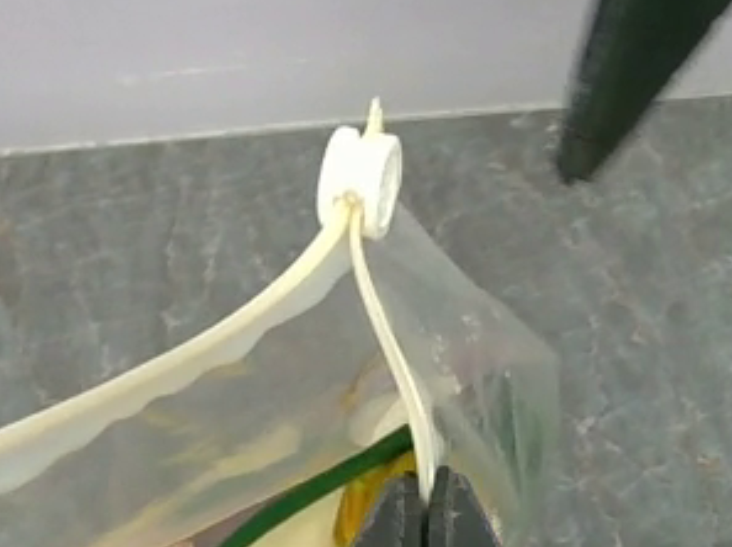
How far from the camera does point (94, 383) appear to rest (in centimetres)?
47.0

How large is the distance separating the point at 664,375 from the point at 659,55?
0.847ft

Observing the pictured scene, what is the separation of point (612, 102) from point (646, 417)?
0.824 feet

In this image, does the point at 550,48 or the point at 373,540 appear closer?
the point at 373,540

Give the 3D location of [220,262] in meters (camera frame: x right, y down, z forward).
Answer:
(-0.073, -0.005, 0.503)

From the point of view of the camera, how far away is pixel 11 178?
0.56m

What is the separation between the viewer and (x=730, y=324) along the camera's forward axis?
434 mm

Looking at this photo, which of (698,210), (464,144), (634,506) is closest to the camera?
(634,506)

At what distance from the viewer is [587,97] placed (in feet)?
0.62

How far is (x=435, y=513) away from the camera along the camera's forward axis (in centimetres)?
12.2

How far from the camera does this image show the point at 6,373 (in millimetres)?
481

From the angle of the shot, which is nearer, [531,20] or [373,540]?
[373,540]

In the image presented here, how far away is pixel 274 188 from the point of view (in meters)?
0.53

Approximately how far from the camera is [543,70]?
0.57 m

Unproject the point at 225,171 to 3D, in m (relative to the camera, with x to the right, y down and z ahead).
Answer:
(-0.075, -0.054, 0.541)

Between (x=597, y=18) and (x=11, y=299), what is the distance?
40.1 centimetres

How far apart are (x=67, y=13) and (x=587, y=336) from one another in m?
0.33

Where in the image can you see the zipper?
[6,454]
